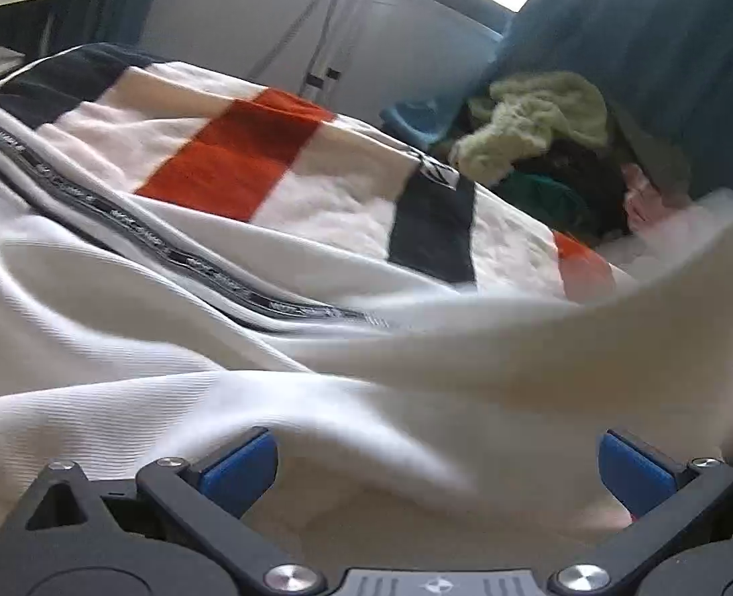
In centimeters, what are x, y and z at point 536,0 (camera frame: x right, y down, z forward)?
(48.9, -92.6, 127.9)

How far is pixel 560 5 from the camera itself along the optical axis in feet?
4.20

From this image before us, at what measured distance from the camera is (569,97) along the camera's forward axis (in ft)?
4.28

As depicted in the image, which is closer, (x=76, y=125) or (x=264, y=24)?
(x=76, y=125)

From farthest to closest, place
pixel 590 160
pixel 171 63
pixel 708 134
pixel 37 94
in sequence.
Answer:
pixel 708 134 > pixel 590 160 > pixel 171 63 > pixel 37 94

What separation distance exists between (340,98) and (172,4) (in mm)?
709

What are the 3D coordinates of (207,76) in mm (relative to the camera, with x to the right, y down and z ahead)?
(-187, -248, 509)

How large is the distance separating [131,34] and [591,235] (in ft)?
5.33

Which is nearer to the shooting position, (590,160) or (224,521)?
(224,521)

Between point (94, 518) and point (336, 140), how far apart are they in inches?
19.29

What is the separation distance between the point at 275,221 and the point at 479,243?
0.781 ft

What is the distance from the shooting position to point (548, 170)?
1219 mm

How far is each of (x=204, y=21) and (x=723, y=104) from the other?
188.5cm

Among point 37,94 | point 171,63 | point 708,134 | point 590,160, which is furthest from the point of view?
point 708,134

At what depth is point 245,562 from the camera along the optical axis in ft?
0.21

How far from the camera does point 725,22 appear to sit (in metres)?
1.23

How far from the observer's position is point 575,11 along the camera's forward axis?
1.29 metres

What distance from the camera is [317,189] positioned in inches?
18.40

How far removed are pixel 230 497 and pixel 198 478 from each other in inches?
0.55

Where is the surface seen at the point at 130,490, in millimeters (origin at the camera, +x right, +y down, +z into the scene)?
(-49, 38, 88)

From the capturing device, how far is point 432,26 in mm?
1441

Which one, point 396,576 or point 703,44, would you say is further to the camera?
point 703,44

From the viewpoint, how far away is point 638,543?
2.43 inches
